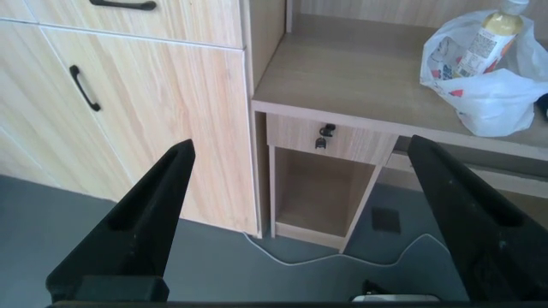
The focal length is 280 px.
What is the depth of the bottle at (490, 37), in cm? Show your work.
Actual span ≈ 6.1 cm
Edges: (479, 30), (507, 49)
Apparent span = sqrt((507 - 479)^2 + (49 - 30)^2) = 34 px
Distance = focal length * actual span / apparent span = 280 * 6.1 / 34 = 50.2 cm
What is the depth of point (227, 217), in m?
0.894
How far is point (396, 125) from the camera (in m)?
0.513
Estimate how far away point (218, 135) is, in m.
0.635
